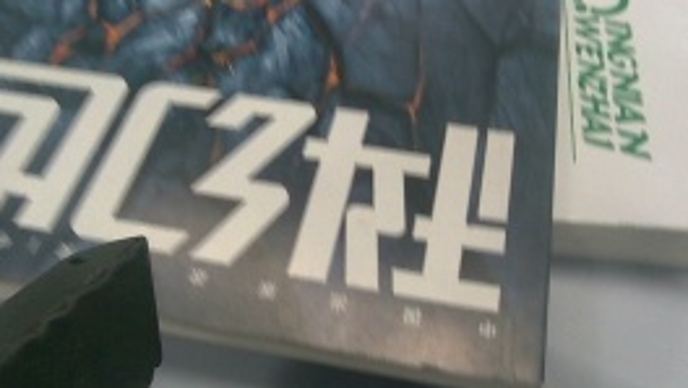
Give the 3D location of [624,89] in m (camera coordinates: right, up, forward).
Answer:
(0.068, 0.025, 0.134)

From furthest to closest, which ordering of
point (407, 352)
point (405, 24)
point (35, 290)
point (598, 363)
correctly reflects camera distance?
point (405, 24)
point (598, 363)
point (407, 352)
point (35, 290)

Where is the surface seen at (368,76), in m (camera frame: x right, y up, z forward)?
(0.006, 0.027, 0.130)

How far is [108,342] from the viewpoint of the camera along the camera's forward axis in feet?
0.241

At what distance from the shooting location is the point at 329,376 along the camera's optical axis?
121 mm

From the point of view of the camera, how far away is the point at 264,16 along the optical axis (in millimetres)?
143

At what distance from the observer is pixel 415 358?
9.6 centimetres

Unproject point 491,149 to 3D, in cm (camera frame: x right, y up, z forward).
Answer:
(3.1, 0.9, 11.7)

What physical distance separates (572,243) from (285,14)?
0.289 ft

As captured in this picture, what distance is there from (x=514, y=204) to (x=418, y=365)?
38 mm

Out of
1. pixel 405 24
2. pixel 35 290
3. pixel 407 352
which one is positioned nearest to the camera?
pixel 35 290

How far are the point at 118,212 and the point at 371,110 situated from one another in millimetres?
56

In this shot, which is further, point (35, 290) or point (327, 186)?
point (327, 186)

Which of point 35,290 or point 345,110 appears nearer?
point 35,290

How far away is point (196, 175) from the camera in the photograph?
11.9 cm

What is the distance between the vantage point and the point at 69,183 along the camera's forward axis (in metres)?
0.119

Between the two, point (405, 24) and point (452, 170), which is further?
point (405, 24)

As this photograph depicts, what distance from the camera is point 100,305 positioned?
0.237 feet

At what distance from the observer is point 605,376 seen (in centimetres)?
11.6

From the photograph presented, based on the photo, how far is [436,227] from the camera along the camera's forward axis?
109 mm

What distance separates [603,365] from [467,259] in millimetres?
43

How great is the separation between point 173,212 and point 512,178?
0.223 ft

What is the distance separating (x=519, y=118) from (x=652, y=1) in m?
0.065
